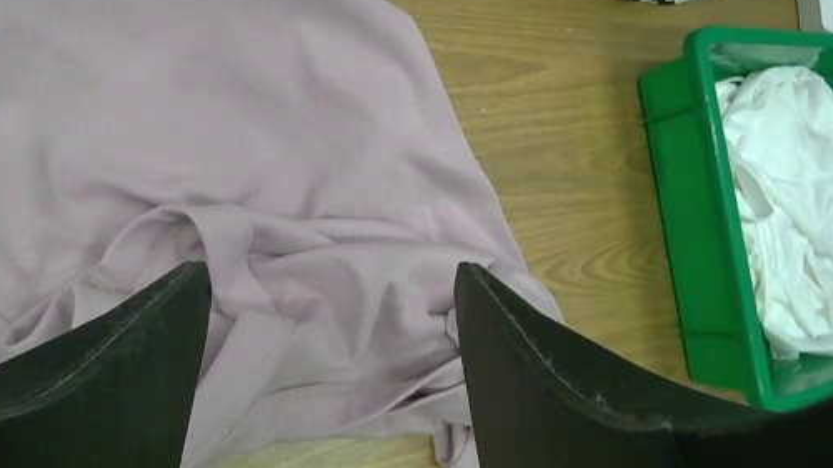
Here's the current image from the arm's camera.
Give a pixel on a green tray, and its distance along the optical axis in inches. [672, 189], 17 inches
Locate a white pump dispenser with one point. This image doesn't seem to have a white pump dispenser in it.
